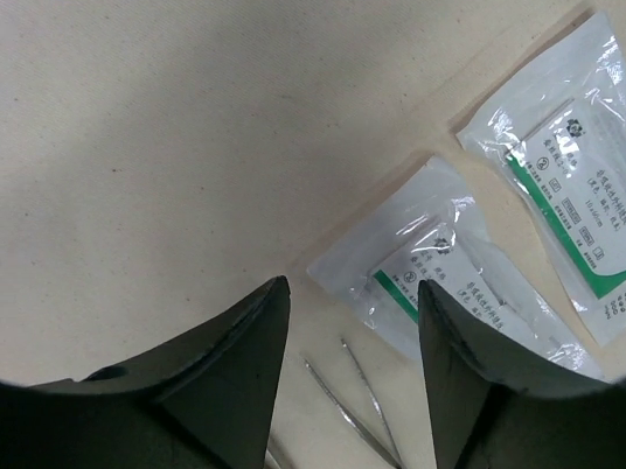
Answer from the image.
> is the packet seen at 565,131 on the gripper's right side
Yes
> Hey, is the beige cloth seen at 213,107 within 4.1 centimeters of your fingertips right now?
No
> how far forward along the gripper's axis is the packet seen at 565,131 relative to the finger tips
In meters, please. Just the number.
0.051
